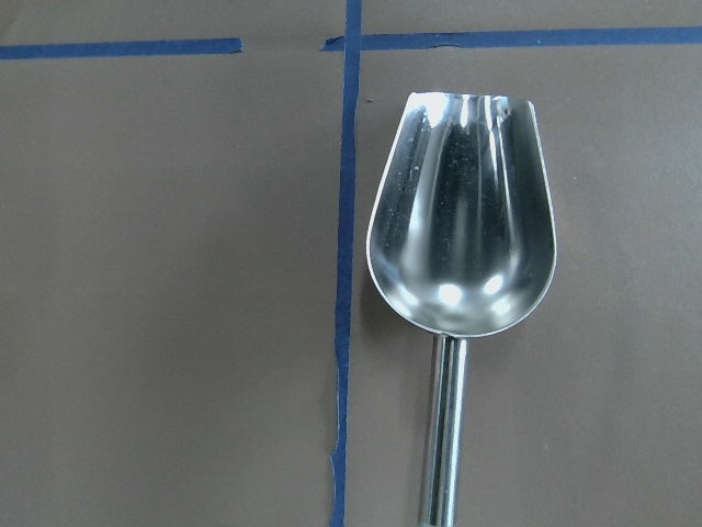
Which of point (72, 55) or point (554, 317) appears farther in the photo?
point (72, 55)

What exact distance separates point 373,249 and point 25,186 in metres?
0.243

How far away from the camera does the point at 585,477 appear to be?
11.69 inches

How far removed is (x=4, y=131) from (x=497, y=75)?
0.327m

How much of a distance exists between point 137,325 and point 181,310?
0.031 m

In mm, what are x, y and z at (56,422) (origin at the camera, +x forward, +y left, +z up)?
(331, 194, -105)

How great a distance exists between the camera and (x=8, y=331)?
337 mm

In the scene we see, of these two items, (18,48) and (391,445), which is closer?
(391,445)

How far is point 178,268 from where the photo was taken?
327 millimetres

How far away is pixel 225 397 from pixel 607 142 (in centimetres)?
28.1

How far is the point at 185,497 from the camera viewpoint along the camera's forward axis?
12.62 inches

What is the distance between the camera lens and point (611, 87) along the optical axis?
30.3 centimetres

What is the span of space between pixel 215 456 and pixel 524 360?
0.200 m

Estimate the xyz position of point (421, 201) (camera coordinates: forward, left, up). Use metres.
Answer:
(0.295, -0.040, 0.035)

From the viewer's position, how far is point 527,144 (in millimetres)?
293

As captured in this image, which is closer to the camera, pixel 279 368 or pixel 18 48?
pixel 279 368

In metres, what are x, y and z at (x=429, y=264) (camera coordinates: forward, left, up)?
(0.288, -0.044, -0.001)

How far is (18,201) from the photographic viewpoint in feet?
1.114

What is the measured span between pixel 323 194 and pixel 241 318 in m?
0.094

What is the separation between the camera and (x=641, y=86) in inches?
11.86

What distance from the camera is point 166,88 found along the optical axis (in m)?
0.332
